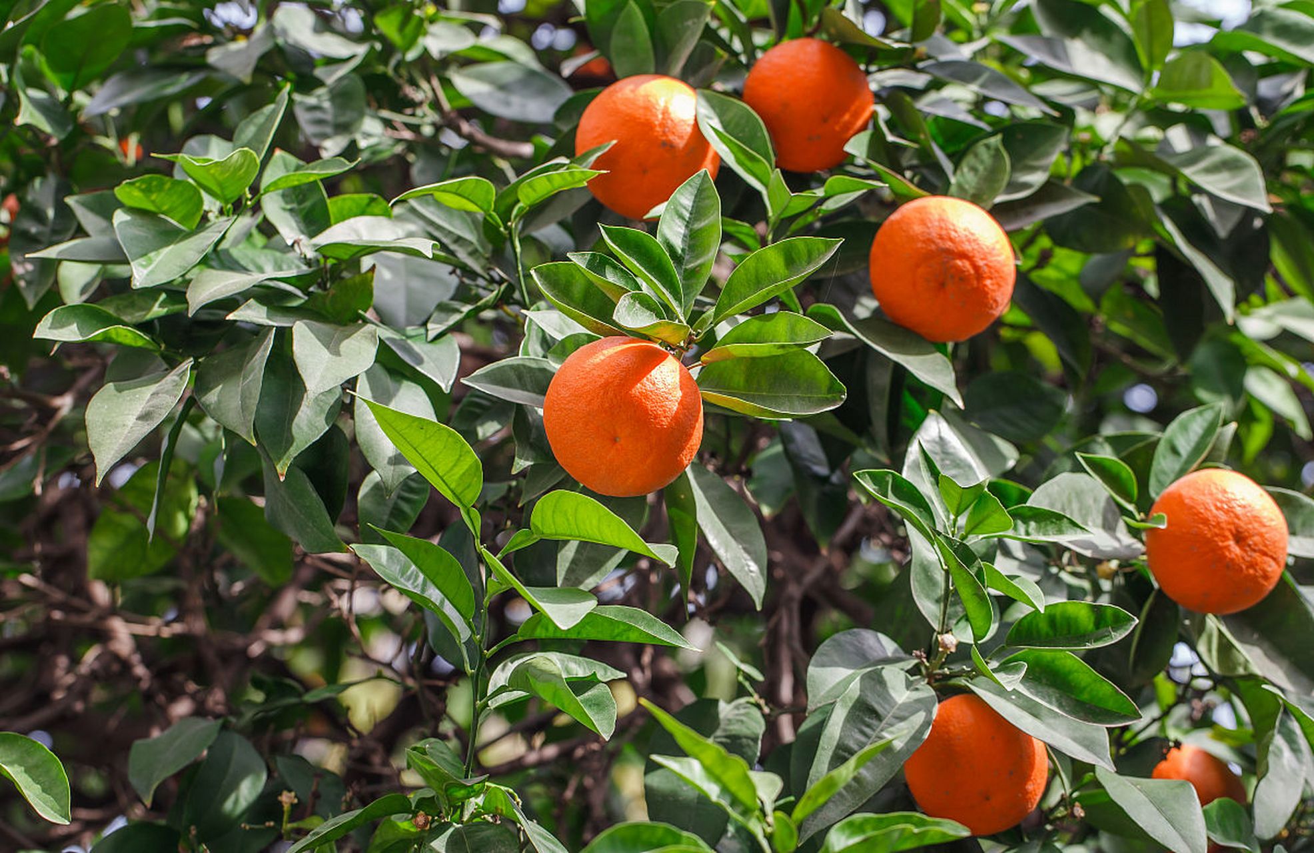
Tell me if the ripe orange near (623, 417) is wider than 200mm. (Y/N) N
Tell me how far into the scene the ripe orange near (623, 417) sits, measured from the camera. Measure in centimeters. ~61.7cm
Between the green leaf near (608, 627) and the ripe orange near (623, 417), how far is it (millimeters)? ~95mm
